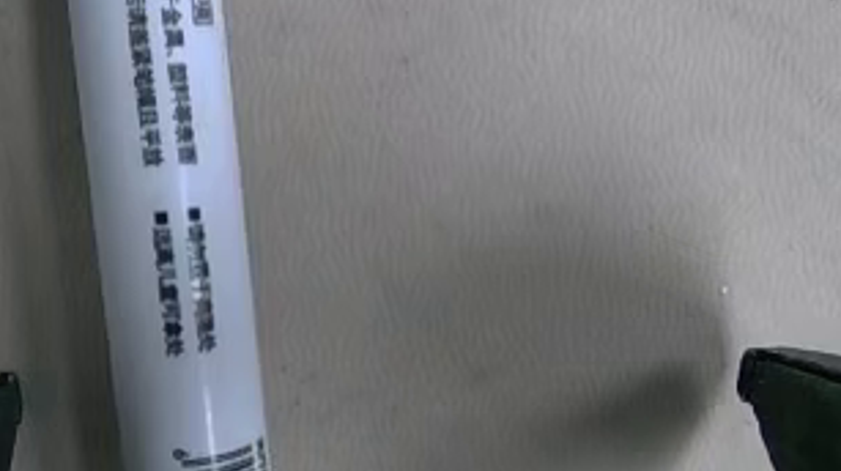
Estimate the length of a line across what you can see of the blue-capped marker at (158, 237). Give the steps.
True size: about 1.3 cm
Endpoints: (96, 244), (245, 228)
Size in pixels = sqrt((245 - 96)^2 + (244 - 228)^2) = 150 px
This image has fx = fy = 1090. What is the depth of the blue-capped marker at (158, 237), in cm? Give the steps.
Depth = focal length * true size / size in pixels = 1090 * 1.3 / 150 = 9.4 cm
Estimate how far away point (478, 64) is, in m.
0.10
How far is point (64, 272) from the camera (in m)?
0.11
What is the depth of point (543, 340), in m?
0.11
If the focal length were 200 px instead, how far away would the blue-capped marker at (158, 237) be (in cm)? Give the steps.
Depth = focal length * true size / size in pixels = 200 * 1.3 / 150 = 1.7 cm
